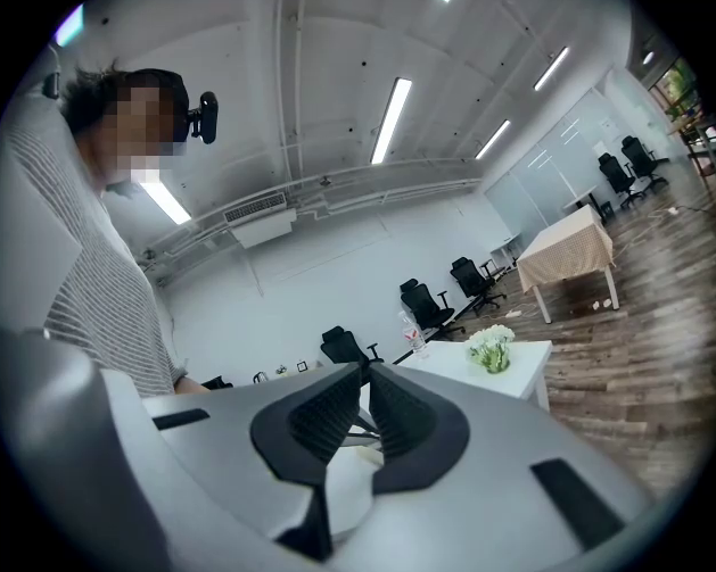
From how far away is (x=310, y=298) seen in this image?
8.629ft

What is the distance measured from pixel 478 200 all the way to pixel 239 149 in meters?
5.643

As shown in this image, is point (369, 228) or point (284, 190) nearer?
point (284, 190)

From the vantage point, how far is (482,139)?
9.892 ft

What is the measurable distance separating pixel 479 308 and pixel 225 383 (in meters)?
4.313

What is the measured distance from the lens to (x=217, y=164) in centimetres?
148.9

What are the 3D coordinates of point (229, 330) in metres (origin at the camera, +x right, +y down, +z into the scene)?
(-1.978, 0.698, 2.268)

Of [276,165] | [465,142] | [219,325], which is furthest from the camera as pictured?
[465,142]

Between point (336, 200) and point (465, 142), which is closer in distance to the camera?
point (336, 200)

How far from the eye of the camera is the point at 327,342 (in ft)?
7.793

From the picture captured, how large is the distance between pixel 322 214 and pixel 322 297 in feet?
4.454

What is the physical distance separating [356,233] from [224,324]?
269.2 centimetres

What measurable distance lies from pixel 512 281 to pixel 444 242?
1661 mm

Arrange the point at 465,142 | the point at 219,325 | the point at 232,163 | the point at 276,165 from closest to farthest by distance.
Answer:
the point at 232,163, the point at 276,165, the point at 219,325, the point at 465,142

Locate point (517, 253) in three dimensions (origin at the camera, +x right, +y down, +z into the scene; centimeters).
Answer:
(415.5, -82.6, 348.4)

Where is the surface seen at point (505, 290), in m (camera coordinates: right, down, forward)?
(2.797, 0.109, 2.669)

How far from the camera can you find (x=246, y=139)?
1426 millimetres

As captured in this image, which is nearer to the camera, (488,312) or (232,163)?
(232,163)

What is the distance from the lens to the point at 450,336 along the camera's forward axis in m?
2.486

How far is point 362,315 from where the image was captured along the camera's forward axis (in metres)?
2.718

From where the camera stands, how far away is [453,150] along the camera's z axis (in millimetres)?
3455

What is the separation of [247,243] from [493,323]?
12.402 ft

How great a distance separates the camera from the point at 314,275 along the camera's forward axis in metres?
2.727
